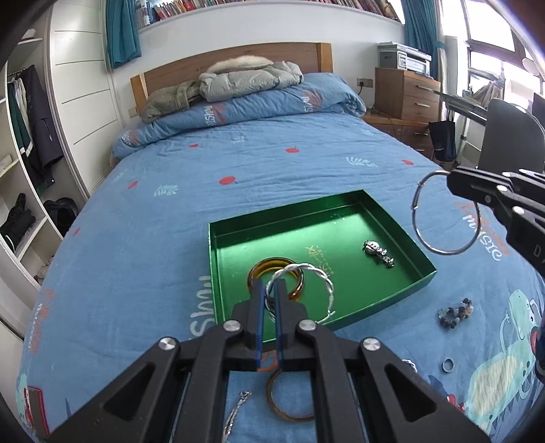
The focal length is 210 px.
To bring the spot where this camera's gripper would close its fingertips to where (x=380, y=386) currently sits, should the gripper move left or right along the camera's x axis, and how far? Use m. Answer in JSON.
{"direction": "right", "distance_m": 0.032}

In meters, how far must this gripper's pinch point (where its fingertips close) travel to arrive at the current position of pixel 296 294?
0.134

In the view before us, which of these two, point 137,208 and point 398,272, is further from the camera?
point 137,208

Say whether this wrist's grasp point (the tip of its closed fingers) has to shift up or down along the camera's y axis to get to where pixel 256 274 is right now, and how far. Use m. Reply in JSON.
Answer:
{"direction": "down", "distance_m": 0.026}

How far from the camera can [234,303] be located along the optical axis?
265 mm

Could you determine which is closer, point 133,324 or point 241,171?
point 133,324

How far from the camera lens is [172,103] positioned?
895 millimetres

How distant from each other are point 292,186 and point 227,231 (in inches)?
7.60

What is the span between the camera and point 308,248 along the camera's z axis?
323 millimetres

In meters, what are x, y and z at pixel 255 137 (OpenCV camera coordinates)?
(-0.055, -0.364, 0.774)

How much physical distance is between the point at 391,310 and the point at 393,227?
14.7 centimetres

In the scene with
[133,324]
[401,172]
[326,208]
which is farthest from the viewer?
[401,172]

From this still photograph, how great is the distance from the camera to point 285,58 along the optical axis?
116.1cm

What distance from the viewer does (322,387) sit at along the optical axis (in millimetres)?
45

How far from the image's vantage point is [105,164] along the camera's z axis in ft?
3.616

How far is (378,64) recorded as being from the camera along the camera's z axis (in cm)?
123.8

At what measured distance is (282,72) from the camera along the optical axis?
950mm

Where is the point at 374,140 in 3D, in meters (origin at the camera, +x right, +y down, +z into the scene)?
(0.416, -0.352, 0.702)

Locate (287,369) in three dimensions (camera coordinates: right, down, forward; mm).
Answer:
(7, 52, 65)

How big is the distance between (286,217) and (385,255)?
0.183 metres

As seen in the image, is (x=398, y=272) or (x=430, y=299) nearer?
(x=430, y=299)

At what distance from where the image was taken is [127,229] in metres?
0.420

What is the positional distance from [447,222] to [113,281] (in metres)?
0.687

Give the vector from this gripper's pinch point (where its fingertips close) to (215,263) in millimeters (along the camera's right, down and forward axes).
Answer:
(-79, 15, 166)

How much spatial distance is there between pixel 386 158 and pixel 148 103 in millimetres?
1227

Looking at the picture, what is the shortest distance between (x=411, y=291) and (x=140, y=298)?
40.3 cm

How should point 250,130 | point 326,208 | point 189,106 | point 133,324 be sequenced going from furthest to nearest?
1. point 189,106
2. point 250,130
3. point 326,208
4. point 133,324
